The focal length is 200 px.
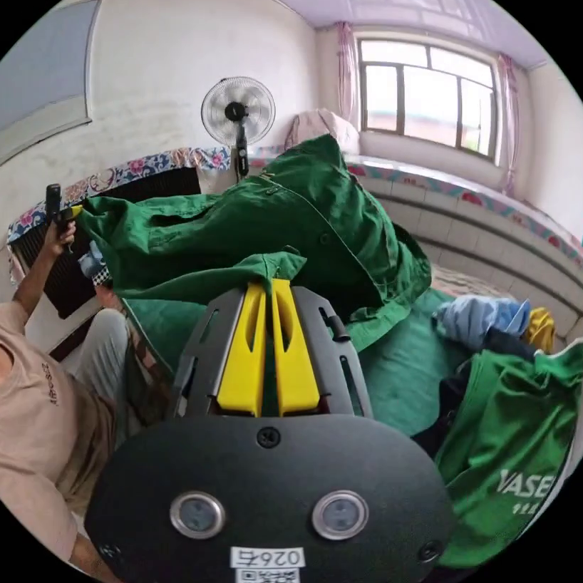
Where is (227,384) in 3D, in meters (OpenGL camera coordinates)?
(-0.022, -0.033, -0.064)

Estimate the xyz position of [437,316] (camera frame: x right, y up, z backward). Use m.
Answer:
(0.504, -0.085, -0.585)

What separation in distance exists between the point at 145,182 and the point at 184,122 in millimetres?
645

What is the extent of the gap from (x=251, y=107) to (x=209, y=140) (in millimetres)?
651

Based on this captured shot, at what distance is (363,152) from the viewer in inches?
111.98

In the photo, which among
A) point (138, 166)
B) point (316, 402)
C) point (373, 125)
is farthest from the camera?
point (373, 125)

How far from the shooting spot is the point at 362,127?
278.7 cm

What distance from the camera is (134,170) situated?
3.012 feet

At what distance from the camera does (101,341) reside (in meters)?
0.464

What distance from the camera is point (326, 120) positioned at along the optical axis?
2.101 m

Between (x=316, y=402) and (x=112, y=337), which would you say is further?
(x=112, y=337)

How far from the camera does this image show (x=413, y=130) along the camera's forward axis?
237.1cm

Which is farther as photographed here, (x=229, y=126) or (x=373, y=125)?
(x=373, y=125)

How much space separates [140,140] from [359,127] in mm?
3421

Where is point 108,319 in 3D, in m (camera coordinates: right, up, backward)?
(-0.646, -0.106, -0.523)

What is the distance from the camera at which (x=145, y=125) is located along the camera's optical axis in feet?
2.924

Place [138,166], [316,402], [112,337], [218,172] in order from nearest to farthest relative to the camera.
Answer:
1. [316,402]
2. [112,337]
3. [138,166]
4. [218,172]

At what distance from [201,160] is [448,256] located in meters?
2.114

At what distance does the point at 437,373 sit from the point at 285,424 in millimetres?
620

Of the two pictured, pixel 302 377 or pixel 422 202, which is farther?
pixel 422 202

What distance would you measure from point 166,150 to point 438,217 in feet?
6.855

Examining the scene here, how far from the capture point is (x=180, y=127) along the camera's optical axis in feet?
3.669

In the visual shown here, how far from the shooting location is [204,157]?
1.345m
